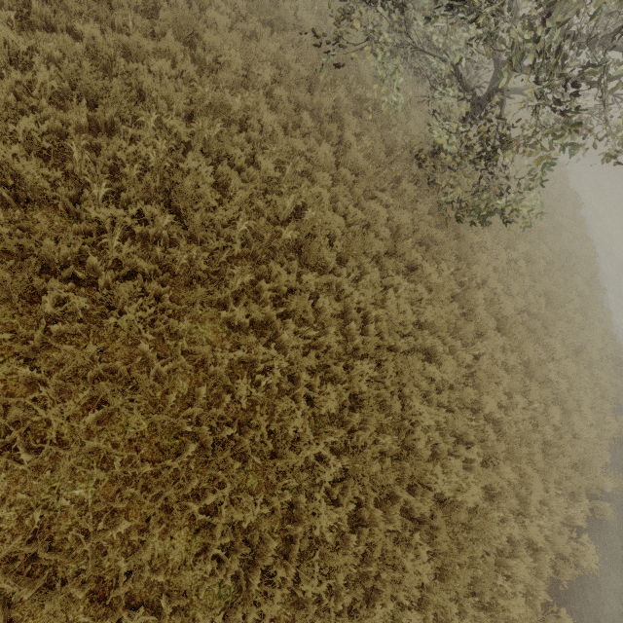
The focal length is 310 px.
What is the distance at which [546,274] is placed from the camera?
13016mm

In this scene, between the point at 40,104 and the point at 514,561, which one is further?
the point at 514,561

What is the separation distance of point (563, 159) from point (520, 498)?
3262 centimetres

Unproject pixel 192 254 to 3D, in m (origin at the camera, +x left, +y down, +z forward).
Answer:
(1.80, -0.86, 4.70)

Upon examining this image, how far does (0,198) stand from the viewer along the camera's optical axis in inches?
164

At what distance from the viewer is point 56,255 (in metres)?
4.07

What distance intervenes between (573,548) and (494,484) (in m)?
3.65

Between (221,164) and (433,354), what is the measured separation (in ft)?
21.3

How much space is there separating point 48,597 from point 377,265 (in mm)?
7665

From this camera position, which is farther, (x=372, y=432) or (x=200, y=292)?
(x=372, y=432)

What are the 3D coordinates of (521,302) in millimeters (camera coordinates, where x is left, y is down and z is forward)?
(-6987, -308, 10375)

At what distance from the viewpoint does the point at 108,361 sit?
4.19m

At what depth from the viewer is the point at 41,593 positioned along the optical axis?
3.15 meters

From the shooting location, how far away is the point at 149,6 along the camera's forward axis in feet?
22.2

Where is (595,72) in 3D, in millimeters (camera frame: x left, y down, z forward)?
(-4402, -3707, 4832)

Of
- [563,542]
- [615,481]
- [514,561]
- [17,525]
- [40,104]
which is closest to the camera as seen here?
[17,525]

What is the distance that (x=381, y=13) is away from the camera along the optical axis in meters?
6.82

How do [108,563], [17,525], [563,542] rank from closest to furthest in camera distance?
[17,525] → [108,563] → [563,542]

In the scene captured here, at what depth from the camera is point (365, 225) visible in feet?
27.5

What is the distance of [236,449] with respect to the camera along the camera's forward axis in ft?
14.5

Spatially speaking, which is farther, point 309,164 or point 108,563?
point 309,164

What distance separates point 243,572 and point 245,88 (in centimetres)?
988

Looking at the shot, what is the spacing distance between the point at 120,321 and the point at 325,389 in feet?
10.9
